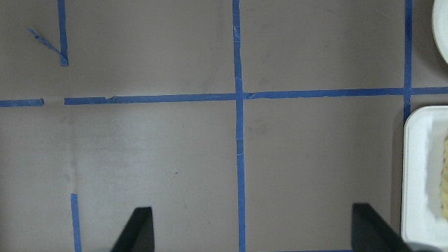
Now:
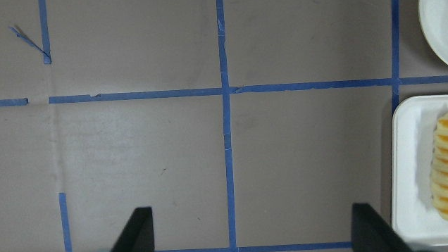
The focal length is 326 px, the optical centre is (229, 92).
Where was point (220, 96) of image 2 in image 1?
[234, 101]
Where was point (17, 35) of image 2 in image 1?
[35, 36]
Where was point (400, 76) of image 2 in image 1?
[412, 86]
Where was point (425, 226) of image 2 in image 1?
[434, 235]
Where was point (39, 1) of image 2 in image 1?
[58, 4]
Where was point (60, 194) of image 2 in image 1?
[72, 195]
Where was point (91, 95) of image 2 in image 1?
[107, 97]
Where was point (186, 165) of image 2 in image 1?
[198, 169]
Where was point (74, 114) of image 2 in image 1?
[89, 116]
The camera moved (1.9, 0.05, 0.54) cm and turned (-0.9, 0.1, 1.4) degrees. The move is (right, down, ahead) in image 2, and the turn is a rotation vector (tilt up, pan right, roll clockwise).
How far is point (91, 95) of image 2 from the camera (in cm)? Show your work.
Same point in image 1: (107, 97)
Lens distortion: small
Corrected for the turn = (107, 97) rotated by (0.9, -0.1, -1.4) degrees = (106, 95)
Disparity in x = 106 − 91 = 15 px
Pixels from centre = 106 − 229 = -123 px
Depth = (focal length × move right − pixels from centre × move ahead) ÷ disparity = (326 × 1.9 − (-123) × 0.54) ÷ 15 = (619.4 − (-66.42)) ÷ 15 = 685.82 ÷ 15 = 45.7 cm
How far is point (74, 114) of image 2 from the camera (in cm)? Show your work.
Same point in image 1: (89, 116)
Lens distortion: small
Corrected for the turn = (89, 116) rotated by (0.9, -0.1, -1.4) degrees = (89, 114)
Disparity in x = 89 − 74 = 15 px
Pixels from centre = 89 − 229 = -140 px
Depth = (focal length × move right − pixels from centre × move ahead) ÷ disparity = (326 × 1.9 − (-140) × 0.54) ÷ 15 = (619.4 − (-75.6)) ÷ 15 = 695 ÷ 15 = 46.3 cm
